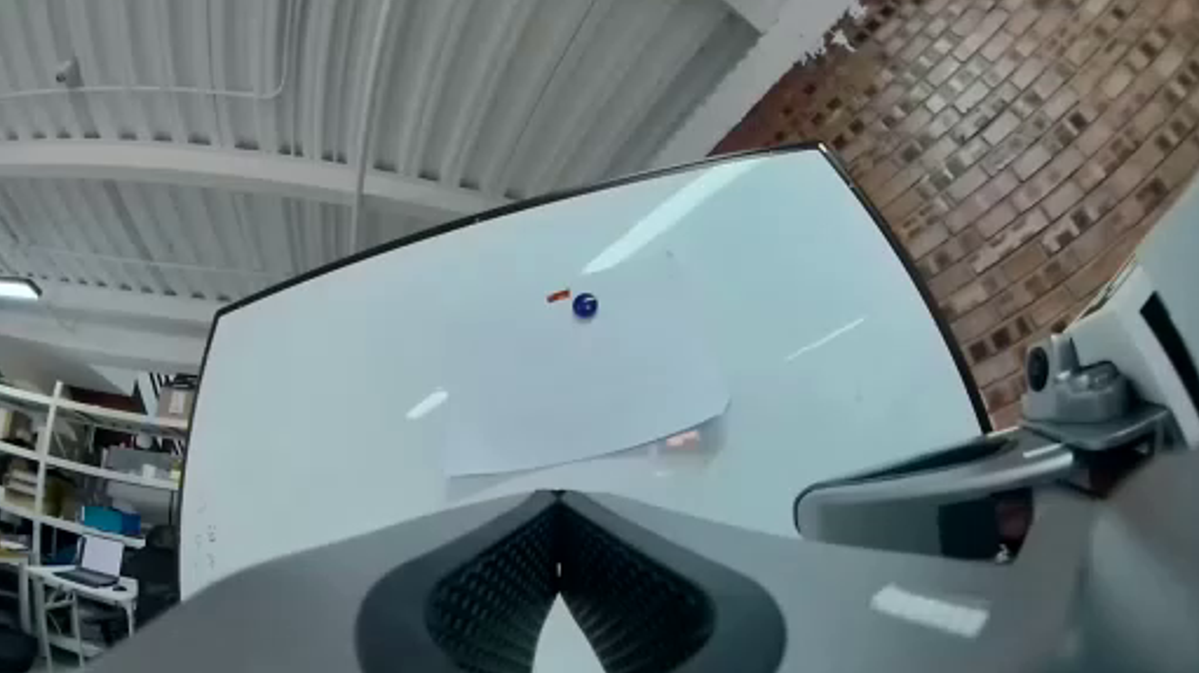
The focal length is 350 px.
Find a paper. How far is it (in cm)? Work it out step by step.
Position in the image: (545, 383)
Edges: (446, 388), (705, 340)
Apparent span = sqrt((705 - 446)^2 + (388 - 340)^2) = 263 px
Real span: about 29.9 cm
Distance = focal length * real span / apparent span = 350 * 29.9 / 263 = 39.8 cm
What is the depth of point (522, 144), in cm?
186.1
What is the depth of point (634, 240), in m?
0.431
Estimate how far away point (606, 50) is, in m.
1.416
